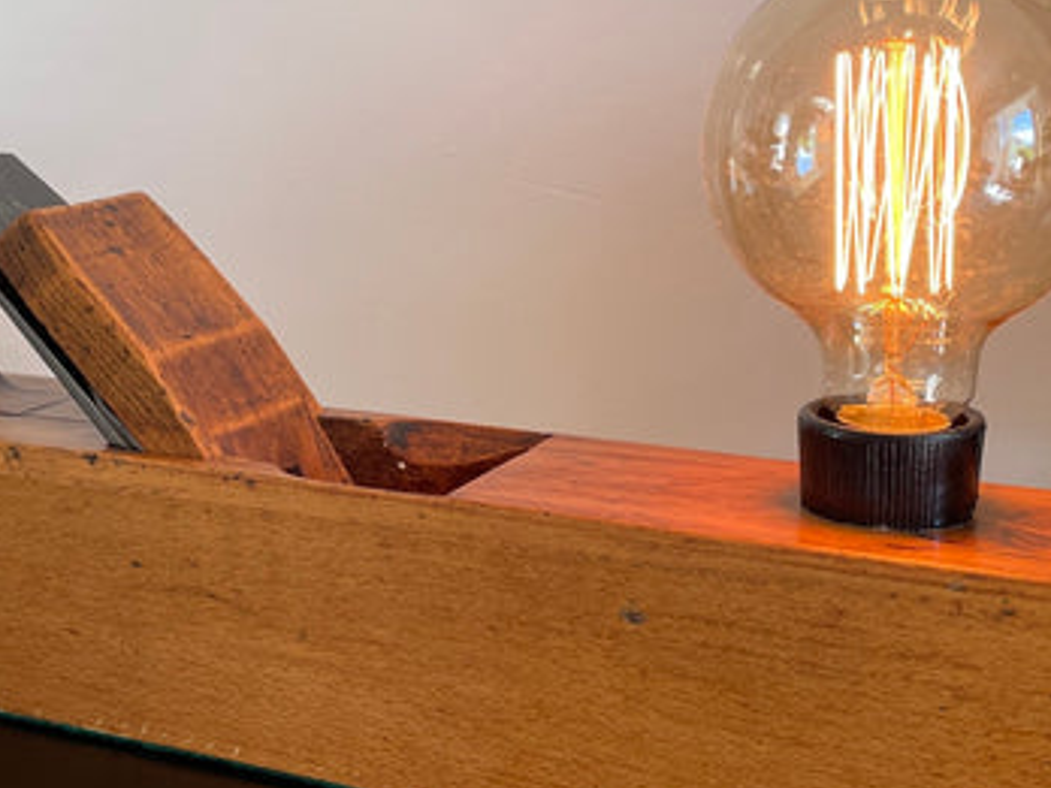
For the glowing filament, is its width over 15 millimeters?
yes
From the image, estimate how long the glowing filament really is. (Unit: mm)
60 millimeters
